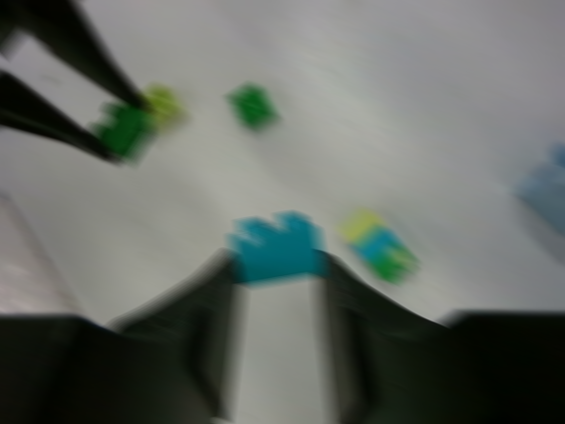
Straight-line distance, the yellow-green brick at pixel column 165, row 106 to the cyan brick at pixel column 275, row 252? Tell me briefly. About 27.9 cm apart.
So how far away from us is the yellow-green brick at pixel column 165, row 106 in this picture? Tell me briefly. Estimated at 35.4 cm.
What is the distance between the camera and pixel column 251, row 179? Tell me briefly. 35.0 cm or so.
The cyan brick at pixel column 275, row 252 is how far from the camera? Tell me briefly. Around 13.0 cm.
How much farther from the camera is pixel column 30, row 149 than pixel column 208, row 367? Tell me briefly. By about 33.6 cm.
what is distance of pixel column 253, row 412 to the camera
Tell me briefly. The depth is 33.8 cm.
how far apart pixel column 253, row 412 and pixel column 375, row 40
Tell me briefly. 37.7 cm or so.
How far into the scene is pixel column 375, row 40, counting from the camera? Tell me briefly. Approximately 32.7 cm.
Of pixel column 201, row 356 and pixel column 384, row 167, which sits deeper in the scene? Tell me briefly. Pixel column 384, row 167 is deeper.
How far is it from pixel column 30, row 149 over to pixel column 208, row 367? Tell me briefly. Roughly 45.6 cm.
